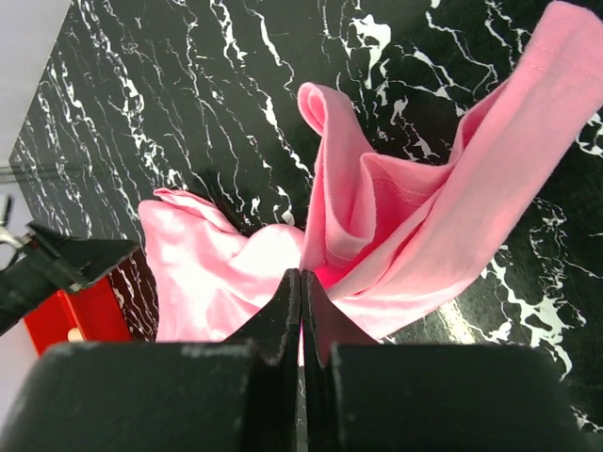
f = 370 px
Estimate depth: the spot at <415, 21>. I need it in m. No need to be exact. 0.28 metres
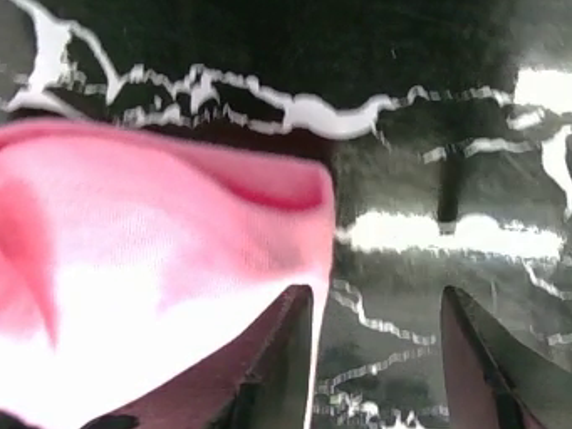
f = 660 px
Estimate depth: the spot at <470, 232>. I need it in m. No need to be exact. 0.15 metres
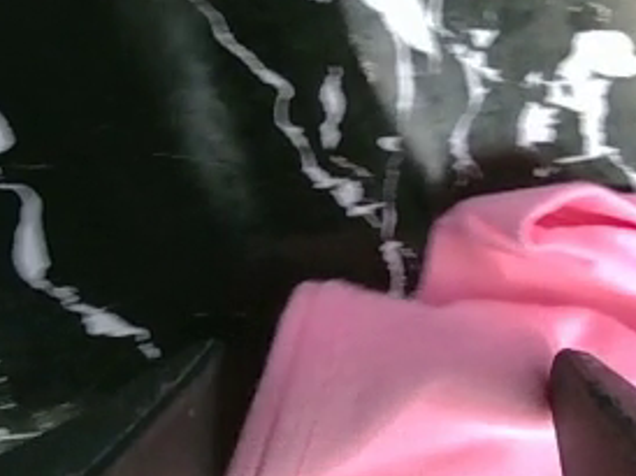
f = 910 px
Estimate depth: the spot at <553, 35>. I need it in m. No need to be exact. 0.15 metres
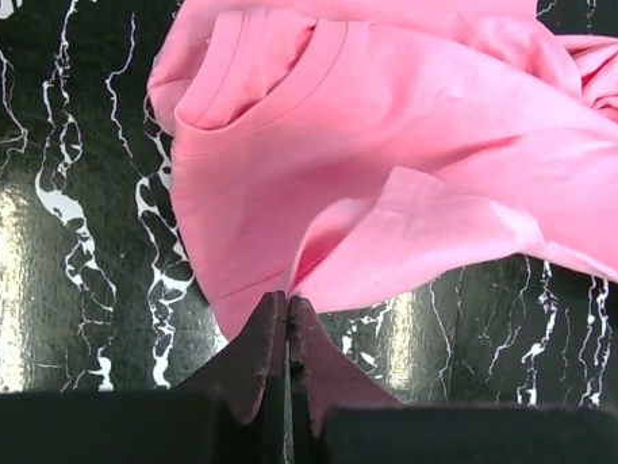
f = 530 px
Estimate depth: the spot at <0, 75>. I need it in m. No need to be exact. 0.28 metres
